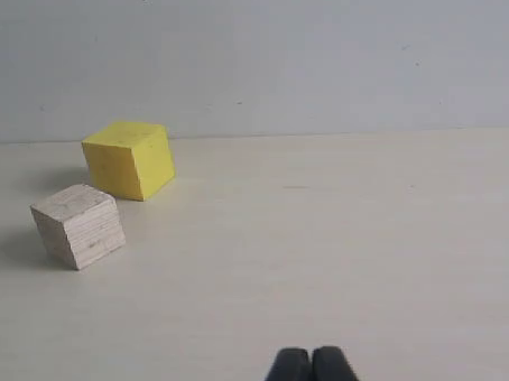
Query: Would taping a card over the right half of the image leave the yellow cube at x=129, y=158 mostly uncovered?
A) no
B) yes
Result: B
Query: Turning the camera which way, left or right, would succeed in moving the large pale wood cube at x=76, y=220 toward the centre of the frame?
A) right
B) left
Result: B
